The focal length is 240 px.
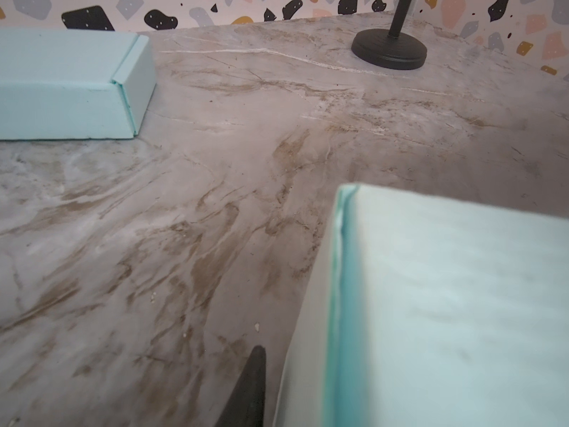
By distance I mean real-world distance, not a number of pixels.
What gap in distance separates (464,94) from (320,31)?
0.259 m

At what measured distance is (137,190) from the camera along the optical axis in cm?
17.7

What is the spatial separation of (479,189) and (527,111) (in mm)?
200

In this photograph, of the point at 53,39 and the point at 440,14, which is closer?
the point at 53,39

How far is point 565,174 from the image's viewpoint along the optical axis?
0.760 feet

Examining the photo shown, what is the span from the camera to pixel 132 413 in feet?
0.327

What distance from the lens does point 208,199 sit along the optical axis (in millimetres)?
177

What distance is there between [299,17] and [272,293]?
56.7 cm

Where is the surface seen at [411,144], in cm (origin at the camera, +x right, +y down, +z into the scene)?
(12.7, -6.3, 24.1)

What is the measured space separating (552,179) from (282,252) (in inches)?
10.56

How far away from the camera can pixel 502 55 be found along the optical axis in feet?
1.442

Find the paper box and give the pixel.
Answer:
[468,314]

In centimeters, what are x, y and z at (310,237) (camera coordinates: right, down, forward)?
(1.8, 1.6, 16.3)

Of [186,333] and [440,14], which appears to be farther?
[440,14]

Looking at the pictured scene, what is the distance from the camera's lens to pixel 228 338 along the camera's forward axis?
0.395 feet

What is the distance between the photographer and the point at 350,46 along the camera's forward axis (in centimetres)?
40.2

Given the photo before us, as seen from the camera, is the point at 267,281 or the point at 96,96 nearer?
the point at 267,281

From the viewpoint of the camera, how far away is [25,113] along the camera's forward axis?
0.603 ft
